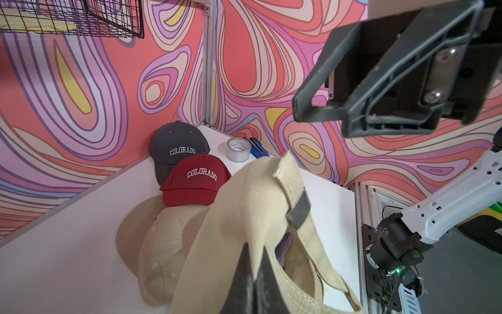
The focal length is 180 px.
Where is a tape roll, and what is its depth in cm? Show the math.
Pixel: (239, 150)
Edge pixels: (225, 147), (250, 152)
Size in the image = √((250 − 225)² + (152 − 147)²) = 25 px
True size ≈ 9.8 cm
Depth = focal length × true size ÷ size in the image = 180 × 9.8 ÷ 25 = 70.6 cm
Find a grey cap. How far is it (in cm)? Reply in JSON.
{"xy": [176, 144], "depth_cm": 55.9}
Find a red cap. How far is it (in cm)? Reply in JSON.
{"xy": [198, 179], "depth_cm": 46.1}
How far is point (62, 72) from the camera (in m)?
0.376
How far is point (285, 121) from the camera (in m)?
0.735
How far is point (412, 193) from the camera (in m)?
0.653
